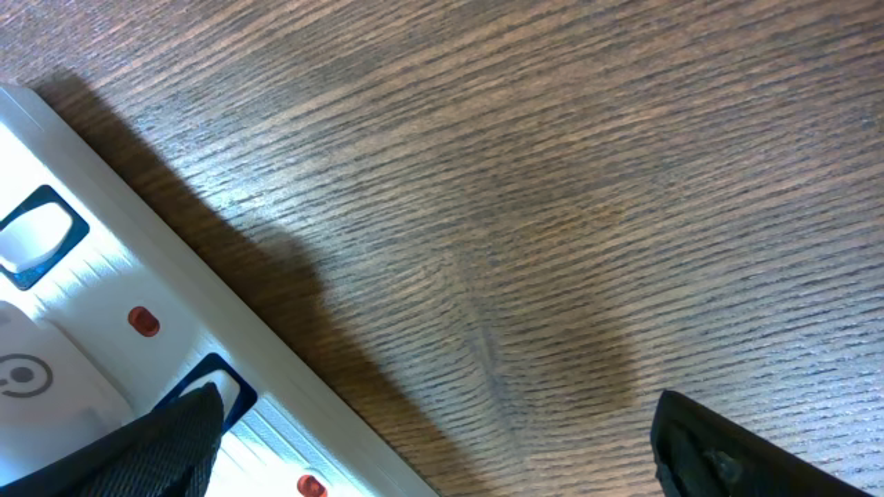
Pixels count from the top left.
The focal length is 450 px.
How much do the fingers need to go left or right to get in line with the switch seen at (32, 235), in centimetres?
Left: 9.4 centimetres.

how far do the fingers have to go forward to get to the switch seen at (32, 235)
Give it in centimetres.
2.2 centimetres.

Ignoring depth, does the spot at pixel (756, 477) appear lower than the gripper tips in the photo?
Yes.

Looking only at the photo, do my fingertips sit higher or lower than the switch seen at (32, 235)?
Lower.

